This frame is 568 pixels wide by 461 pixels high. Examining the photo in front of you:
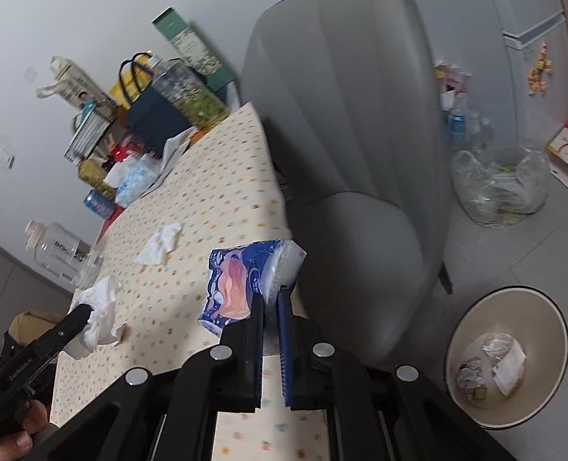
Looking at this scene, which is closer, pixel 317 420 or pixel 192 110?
pixel 317 420

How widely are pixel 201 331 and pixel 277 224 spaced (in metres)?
0.14

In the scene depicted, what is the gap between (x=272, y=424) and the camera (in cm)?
16.3

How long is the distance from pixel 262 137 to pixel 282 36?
230mm

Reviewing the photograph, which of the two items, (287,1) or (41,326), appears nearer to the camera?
(287,1)

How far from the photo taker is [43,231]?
47.1 cm

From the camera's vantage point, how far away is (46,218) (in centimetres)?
110.5

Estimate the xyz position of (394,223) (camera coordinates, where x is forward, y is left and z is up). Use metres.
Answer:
(0.538, -0.230, 0.013)

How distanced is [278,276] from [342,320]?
408mm

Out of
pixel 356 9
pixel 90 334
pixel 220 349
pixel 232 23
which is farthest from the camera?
pixel 232 23

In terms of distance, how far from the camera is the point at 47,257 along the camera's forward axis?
18.56 inches

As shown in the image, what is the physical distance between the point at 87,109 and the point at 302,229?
0.86m

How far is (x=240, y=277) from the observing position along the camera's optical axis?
5.72 inches

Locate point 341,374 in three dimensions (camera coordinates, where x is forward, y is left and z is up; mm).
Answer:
(67, -16, -40)

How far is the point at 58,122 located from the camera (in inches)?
31.69

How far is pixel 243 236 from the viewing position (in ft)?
0.98

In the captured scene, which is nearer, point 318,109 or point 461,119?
point 318,109

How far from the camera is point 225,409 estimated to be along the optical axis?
6.5cm

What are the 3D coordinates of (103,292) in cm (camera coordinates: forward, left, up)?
(18.3, 14.5, -5.1)

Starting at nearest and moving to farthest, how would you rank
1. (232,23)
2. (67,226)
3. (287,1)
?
(287,1) < (232,23) < (67,226)

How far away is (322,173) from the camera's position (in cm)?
64.8

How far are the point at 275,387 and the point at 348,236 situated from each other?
44.4cm

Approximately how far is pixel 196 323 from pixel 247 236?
10.9 centimetres
